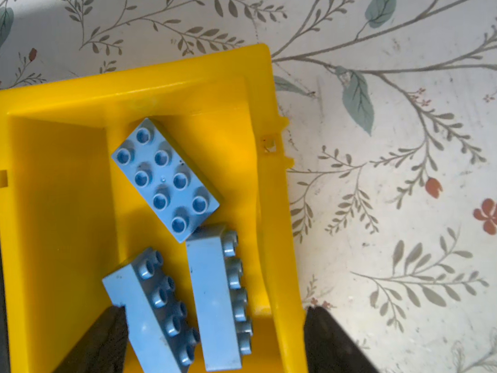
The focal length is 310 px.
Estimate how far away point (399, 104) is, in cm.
17.6
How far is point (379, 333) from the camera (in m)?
0.177
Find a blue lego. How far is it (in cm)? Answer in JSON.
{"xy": [178, 195], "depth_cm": 17.4}
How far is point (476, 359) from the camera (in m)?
0.168
